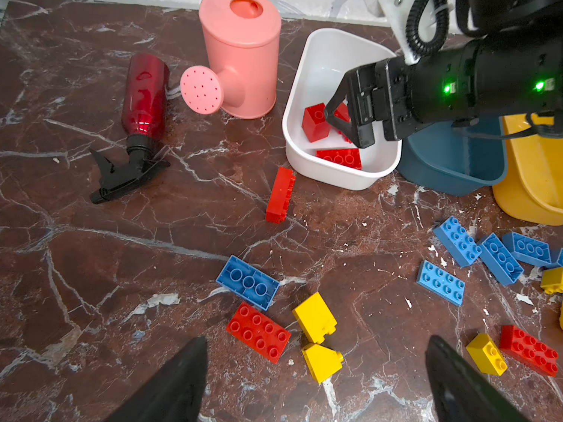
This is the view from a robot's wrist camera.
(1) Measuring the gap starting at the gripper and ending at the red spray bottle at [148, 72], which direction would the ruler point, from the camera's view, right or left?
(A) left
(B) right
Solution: A
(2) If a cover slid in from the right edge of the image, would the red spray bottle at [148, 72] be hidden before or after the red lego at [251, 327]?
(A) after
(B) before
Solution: A
